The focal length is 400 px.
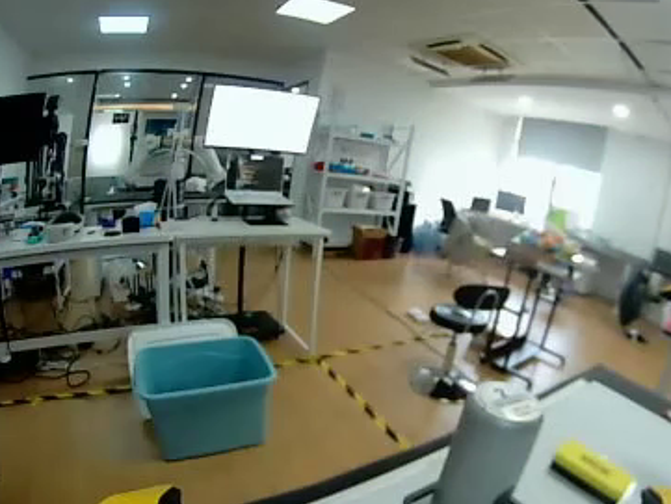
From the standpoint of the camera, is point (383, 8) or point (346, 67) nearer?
point (383, 8)

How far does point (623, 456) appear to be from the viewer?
1.276ft

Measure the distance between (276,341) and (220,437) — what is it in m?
1.037

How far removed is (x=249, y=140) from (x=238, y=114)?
0.165m

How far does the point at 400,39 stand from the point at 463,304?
3313mm

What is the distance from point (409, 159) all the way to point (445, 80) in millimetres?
1203

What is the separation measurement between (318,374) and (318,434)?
0.503 meters

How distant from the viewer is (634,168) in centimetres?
360.4

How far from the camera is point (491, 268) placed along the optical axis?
4.537m

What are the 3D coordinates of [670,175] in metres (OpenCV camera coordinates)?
(3.644, -1.090, 3.223)

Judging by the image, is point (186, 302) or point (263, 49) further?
point (263, 49)

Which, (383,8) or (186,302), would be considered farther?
(383,8)

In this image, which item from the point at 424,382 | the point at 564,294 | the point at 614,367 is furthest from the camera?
the point at 564,294

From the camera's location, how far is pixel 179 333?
5.500 ft

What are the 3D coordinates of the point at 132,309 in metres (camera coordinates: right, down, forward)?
(-1.495, 0.343, 2.589)

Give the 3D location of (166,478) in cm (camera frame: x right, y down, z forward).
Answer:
(-66.9, 77.7, 118.3)

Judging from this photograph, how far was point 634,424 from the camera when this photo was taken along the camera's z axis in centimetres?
46.7

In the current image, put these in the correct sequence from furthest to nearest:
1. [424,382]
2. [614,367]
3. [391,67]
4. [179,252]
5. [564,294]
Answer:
[391,67] > [564,294] > [614,367] > [424,382] > [179,252]

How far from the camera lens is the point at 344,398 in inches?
71.91

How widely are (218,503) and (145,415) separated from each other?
606 millimetres

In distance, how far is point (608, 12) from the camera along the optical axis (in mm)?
1920

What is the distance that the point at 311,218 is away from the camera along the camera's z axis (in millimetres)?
4802

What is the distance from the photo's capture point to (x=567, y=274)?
1.899 metres
